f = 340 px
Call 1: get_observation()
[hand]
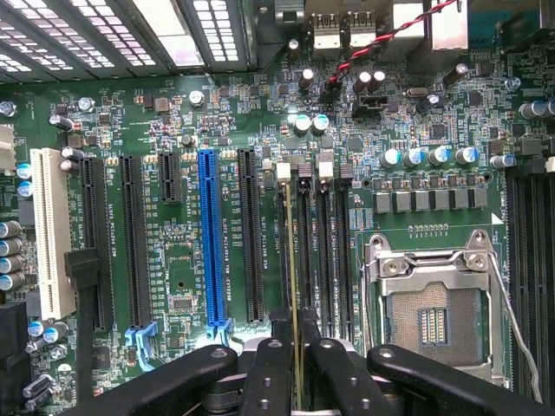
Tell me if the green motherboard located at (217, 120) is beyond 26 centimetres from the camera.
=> No.
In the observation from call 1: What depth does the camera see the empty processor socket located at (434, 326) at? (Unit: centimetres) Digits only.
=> 18.4
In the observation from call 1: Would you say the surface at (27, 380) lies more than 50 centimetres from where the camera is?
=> No.
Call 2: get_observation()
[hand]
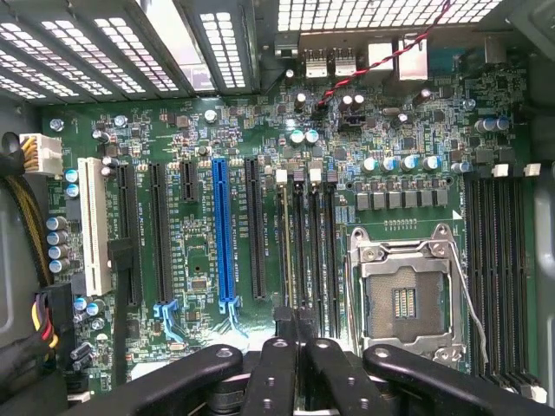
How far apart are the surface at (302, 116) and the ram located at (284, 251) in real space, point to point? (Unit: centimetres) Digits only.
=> 9.0
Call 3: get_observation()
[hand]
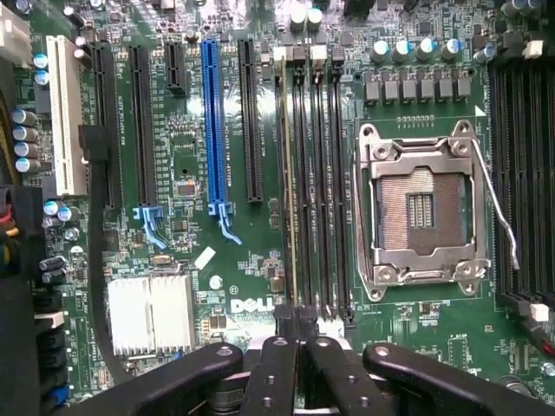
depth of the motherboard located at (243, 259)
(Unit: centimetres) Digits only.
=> 20.0
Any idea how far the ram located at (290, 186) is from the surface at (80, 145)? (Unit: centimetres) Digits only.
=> 11.3
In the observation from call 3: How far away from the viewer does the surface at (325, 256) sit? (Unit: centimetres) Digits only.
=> 19.8
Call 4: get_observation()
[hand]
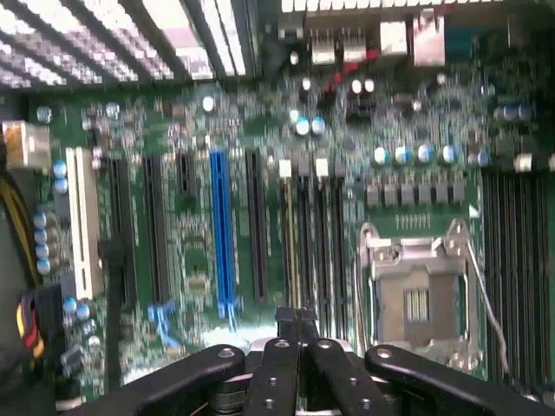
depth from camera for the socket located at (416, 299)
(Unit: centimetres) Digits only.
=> 21.0
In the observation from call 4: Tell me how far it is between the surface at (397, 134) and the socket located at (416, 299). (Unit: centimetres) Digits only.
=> 10.2
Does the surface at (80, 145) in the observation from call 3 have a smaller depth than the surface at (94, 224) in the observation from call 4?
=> Yes.
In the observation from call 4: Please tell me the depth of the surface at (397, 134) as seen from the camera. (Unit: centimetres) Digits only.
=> 20.9
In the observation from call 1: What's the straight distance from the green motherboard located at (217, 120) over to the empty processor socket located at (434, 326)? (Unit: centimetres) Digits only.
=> 16.2
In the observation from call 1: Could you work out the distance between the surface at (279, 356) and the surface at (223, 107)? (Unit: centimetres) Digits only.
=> 13.3
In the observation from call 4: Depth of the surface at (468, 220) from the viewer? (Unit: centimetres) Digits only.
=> 21.1
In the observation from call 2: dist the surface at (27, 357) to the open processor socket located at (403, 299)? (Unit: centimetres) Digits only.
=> 21.6
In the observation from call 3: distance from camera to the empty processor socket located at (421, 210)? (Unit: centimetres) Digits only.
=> 19.8
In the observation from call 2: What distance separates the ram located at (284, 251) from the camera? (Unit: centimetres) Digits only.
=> 22.6
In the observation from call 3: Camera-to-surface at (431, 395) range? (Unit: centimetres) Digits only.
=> 8.7
